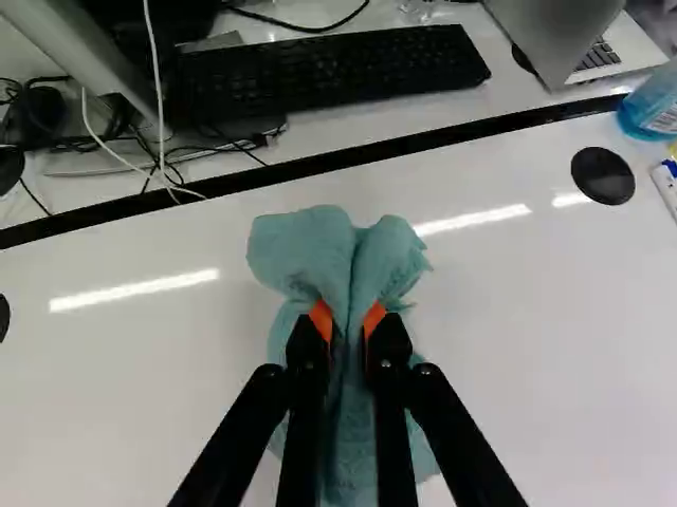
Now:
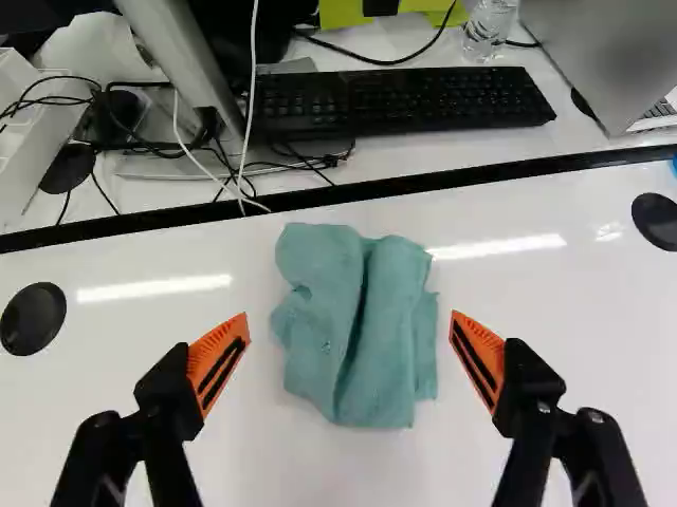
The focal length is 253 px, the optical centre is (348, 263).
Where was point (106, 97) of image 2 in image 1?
[26, 96]
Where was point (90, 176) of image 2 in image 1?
[19, 181]
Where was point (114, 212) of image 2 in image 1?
[46, 214]
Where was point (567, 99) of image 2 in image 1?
[507, 56]
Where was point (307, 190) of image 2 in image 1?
[238, 173]
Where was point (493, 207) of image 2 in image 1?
[429, 175]
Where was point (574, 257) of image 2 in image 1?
[510, 219]
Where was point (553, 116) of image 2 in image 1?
[489, 75]
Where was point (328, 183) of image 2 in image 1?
[260, 163]
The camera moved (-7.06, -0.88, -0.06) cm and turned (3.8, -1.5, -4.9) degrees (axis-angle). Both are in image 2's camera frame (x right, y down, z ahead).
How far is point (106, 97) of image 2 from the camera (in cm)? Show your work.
In image 1: (26, 96)
Lens distortion: too large to triangulate
Depth ≈ 35.7 cm
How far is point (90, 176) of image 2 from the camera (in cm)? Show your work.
In image 1: (19, 181)
Lens distortion: too large to triangulate
Depth ≈ 35.6 cm
